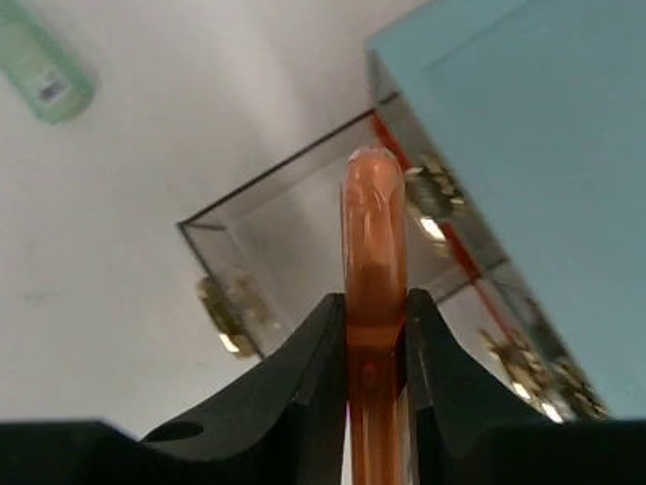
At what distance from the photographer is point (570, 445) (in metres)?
0.032

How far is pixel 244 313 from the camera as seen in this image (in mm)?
279

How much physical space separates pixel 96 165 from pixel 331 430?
255 mm

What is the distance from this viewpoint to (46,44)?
0.313m

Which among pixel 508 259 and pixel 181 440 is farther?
pixel 508 259

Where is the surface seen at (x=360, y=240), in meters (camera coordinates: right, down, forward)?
(0.007, -0.001, 0.118)

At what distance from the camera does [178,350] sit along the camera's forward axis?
0.320 metres

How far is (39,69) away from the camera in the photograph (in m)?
0.308

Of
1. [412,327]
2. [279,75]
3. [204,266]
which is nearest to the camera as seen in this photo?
[412,327]

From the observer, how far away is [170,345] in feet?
1.050

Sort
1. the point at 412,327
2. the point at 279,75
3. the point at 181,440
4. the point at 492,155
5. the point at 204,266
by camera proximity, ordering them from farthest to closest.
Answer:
the point at 279,75 → the point at 204,266 → the point at 492,155 → the point at 412,327 → the point at 181,440

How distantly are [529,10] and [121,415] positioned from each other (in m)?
0.262

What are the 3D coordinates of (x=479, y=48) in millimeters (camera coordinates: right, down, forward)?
(41, -51, 164)

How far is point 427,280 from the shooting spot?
1.017 ft

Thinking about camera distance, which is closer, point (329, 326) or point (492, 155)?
point (329, 326)

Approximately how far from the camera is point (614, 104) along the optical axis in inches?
6.36

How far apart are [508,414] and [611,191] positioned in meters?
0.106

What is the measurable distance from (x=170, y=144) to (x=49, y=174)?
59 millimetres

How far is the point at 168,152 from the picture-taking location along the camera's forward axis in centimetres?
31.9

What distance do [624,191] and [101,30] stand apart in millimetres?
261

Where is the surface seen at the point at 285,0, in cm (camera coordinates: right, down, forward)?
(-1.8, -11.8, 31.4)

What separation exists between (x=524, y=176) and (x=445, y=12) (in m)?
0.048

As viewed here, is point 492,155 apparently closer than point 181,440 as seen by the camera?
No
